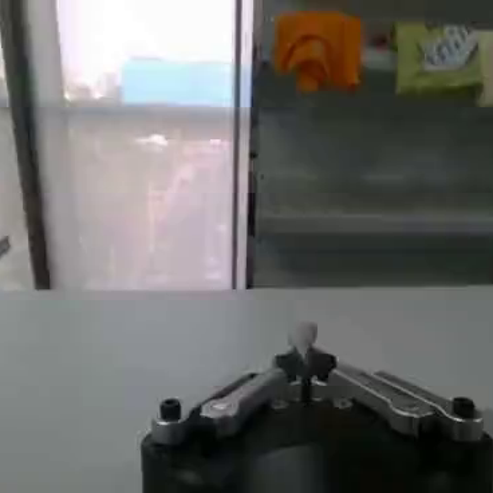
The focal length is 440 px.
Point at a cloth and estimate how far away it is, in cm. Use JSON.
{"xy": [318, 43], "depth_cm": 88.7}
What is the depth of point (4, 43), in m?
1.362
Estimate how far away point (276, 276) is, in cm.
143.7
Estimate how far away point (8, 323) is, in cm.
38.3
